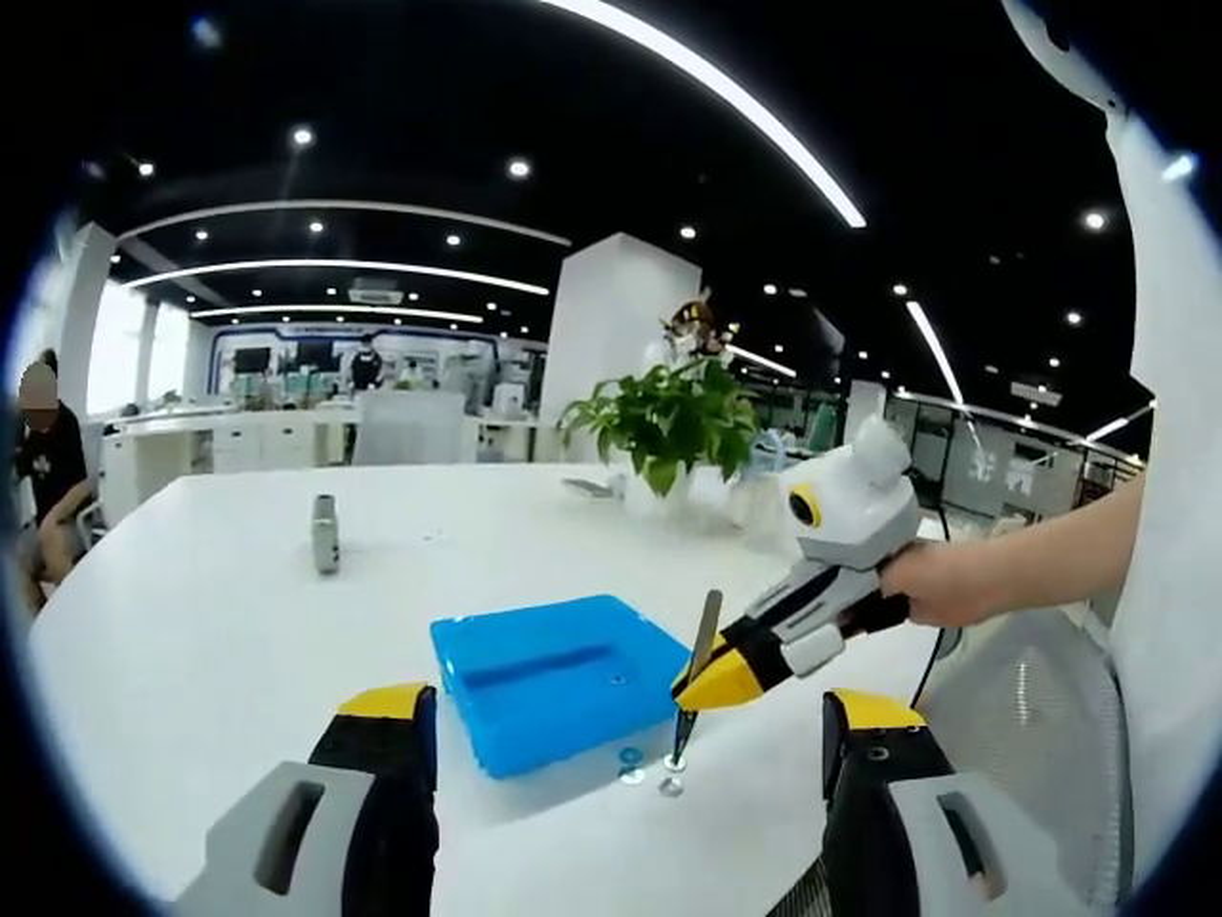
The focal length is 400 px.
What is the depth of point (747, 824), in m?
0.177
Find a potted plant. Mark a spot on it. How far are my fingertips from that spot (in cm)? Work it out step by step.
Where the fingertips would meet: at (645, 684), depth: about 11.6 cm
Potted plant: at (680, 419), depth: about 71.0 cm
Ahead = object depth - fingertip depth = 71.0 - 11.6 = 59.4 cm
Right of the fingertips: about 8.0 cm
Down from the fingertips: about -19.5 cm
Distance = sqrt(ahead^2 + right^2 + down^2) = sqrt(59.4^2 + 8.0^2 + (-19.5)^2) = 63.0 cm
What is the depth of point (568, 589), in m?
0.471
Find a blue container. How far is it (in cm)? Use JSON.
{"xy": [548, 682], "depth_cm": 29.3}
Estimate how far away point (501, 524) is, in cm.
65.2
